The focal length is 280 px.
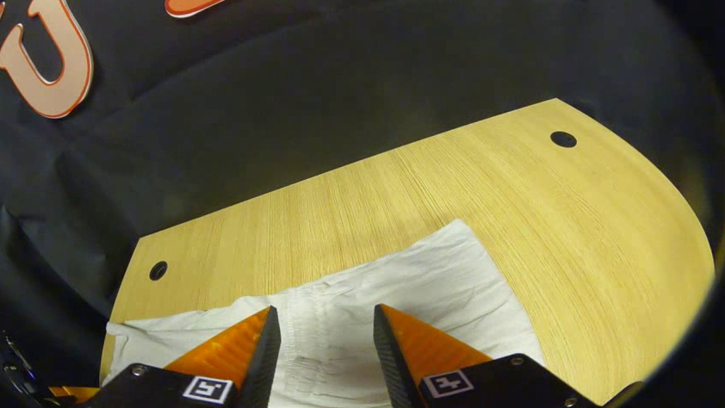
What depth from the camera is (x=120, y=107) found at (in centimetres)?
26.7

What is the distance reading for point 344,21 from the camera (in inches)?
10.84

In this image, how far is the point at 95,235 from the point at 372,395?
652mm

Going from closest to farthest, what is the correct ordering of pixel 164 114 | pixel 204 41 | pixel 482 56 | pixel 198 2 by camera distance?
pixel 198 2
pixel 204 41
pixel 164 114
pixel 482 56

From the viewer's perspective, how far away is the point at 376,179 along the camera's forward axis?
449 mm

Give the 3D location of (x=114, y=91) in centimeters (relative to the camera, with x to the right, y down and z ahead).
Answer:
(-35.2, -18.7, 24.4)

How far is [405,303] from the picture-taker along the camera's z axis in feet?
0.93

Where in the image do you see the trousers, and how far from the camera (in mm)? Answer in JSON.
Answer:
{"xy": [424, 280], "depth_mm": 299}

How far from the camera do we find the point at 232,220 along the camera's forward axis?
46.1 centimetres

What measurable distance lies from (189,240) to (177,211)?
0.09m

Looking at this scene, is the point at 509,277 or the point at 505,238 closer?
the point at 509,277

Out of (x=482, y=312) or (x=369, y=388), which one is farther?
(x=482, y=312)

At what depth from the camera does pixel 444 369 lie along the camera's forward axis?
0.08m

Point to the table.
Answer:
[582,219]

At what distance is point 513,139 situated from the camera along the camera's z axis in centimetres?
45.2

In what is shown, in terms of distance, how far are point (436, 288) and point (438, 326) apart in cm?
5.0

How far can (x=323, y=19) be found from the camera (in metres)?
0.27

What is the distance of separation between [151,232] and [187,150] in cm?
30.7

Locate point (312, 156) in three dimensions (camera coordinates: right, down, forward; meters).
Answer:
(-0.084, -0.092, 0.456)
